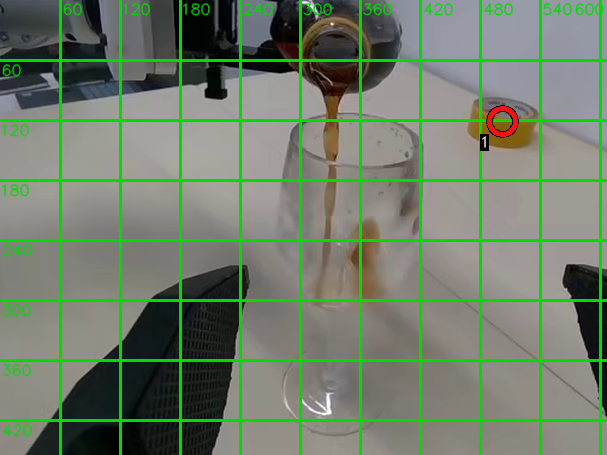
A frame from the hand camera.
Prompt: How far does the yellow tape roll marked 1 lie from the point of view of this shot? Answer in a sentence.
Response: It's 59.4 cm away.

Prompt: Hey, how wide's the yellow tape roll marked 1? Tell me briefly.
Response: Approximately 8.4 cm.

